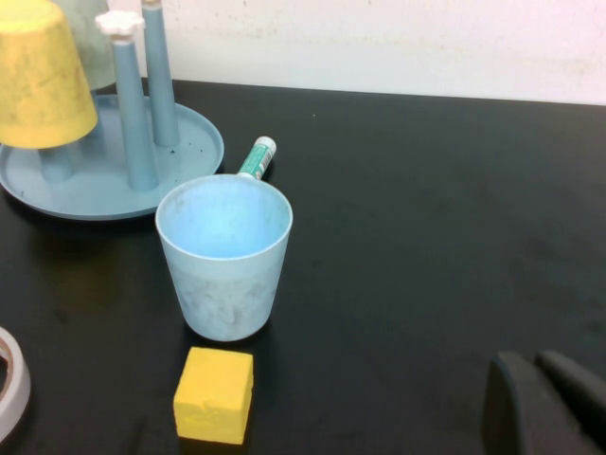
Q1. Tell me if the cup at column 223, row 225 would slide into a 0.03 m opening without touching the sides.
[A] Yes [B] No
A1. B

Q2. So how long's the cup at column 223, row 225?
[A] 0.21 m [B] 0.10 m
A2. B

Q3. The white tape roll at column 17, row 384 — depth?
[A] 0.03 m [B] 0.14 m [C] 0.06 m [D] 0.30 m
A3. D

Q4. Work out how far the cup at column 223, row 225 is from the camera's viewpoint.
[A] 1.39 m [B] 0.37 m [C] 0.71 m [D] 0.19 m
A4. B

